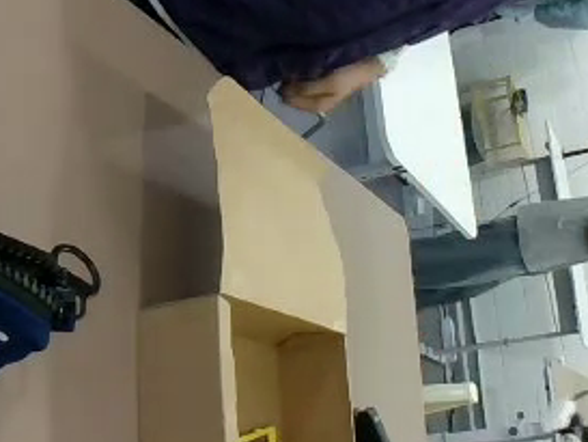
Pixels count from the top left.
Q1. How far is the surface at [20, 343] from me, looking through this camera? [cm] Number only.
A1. 44.0

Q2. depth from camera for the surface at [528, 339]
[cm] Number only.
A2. 397.9

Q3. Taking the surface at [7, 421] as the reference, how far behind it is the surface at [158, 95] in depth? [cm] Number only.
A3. 24.3

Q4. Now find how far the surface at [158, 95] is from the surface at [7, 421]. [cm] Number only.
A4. 35.7

